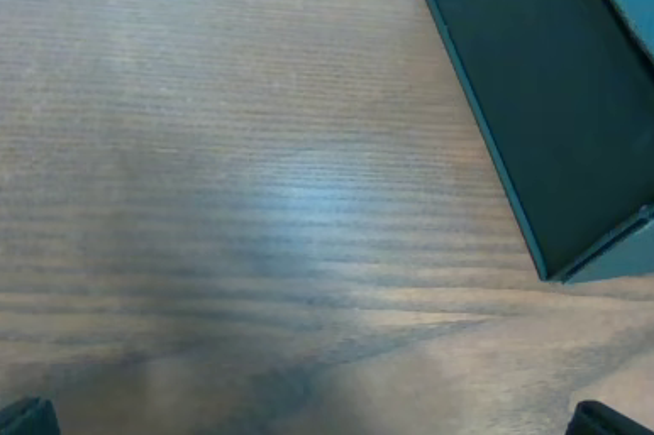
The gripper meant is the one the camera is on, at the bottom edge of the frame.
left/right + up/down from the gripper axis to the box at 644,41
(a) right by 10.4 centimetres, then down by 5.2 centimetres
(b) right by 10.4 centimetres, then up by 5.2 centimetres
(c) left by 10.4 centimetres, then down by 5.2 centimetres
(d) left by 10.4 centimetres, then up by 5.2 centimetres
b
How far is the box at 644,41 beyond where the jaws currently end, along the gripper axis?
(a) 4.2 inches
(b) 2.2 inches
a
